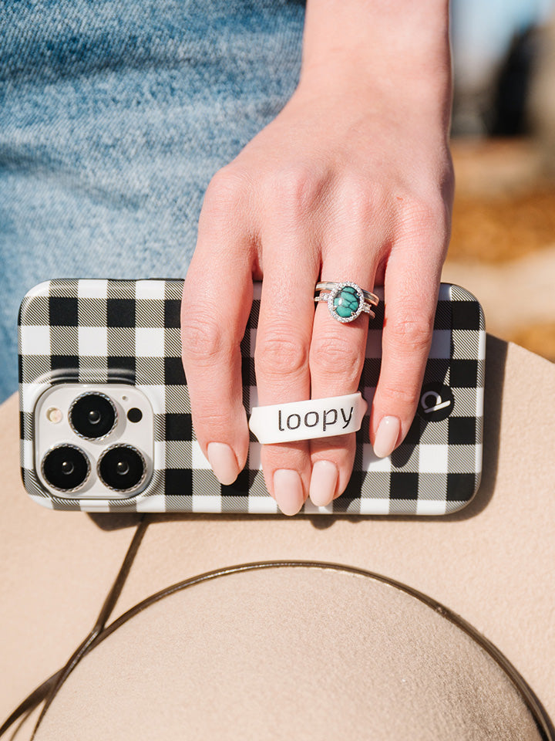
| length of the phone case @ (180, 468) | 156 mm |
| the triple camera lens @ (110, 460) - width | 33 mm |
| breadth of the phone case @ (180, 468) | 76 mm |
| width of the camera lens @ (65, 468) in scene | 16 mm |
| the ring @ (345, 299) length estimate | 19 mm |
